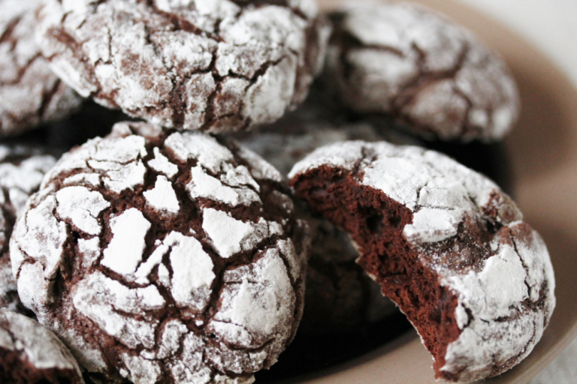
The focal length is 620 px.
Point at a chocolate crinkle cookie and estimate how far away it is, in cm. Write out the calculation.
Pixel: (439, 249)
Edge pixels: (329, 145), (534, 343)
Size in pixels = sqrt((534 - 329)^2 + (343 - 145)^2) = 285 px
Actual size ≈ 5.3 cm
Distance = focal length * actual size / size in pixels = 620 * 5.3 / 285 = 11.5 cm
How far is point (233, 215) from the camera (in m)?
0.113
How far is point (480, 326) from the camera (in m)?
0.105
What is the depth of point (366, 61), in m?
0.153
